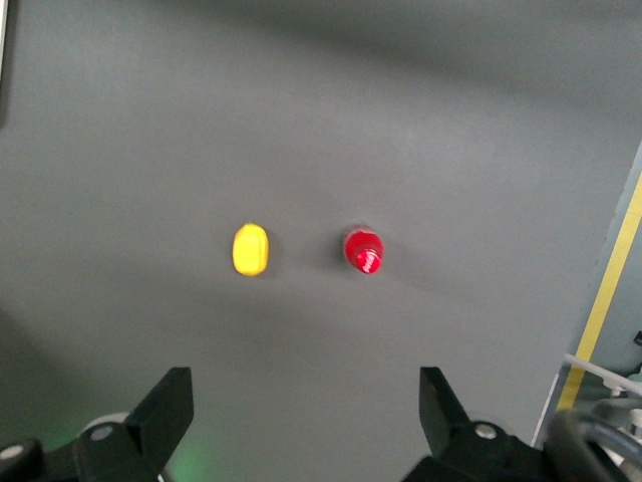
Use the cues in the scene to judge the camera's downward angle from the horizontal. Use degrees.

82

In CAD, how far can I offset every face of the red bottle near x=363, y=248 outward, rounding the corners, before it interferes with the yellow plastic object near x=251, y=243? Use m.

0.113

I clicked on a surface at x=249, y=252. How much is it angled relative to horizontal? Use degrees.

7

